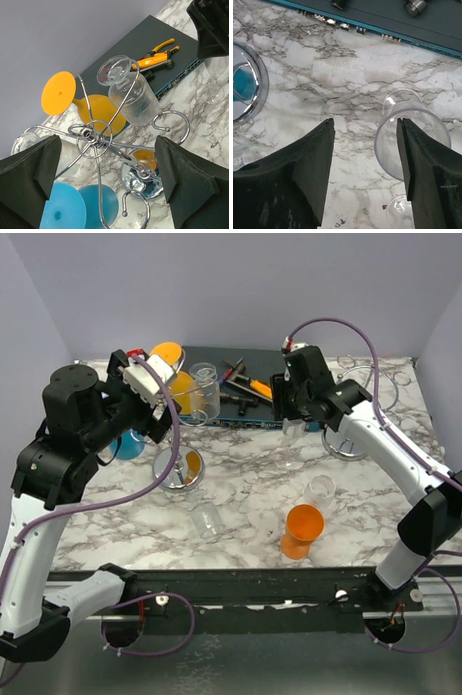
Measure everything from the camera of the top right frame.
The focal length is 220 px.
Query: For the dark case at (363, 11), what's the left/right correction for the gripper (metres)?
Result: Probably 0.011m to the left.
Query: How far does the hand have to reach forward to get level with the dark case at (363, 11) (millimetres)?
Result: 214mm along the approach axis.
